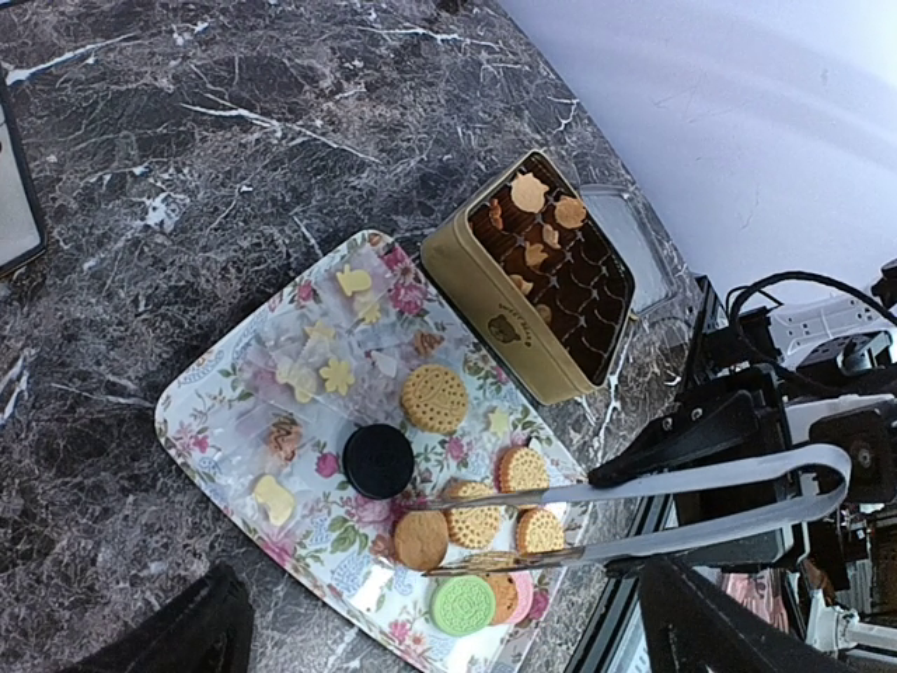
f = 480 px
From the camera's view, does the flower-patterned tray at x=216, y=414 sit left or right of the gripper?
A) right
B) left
B)

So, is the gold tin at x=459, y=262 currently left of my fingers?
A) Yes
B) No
B)

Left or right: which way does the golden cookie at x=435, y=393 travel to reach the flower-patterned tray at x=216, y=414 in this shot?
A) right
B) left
B)

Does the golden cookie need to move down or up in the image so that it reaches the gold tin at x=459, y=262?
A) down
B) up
B)

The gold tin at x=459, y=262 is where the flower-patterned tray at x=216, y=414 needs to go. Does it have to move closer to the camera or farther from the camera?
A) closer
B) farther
B)

